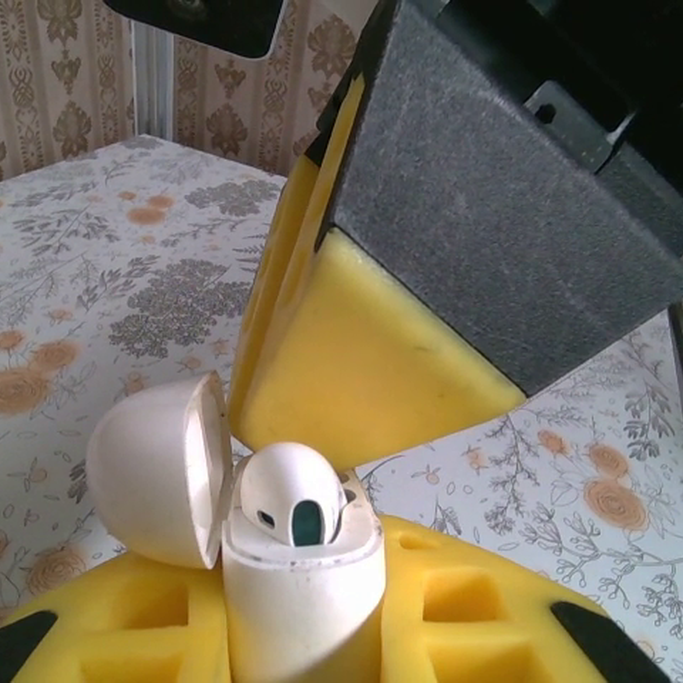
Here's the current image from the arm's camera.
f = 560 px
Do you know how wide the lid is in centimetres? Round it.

approx. 2 centimeters

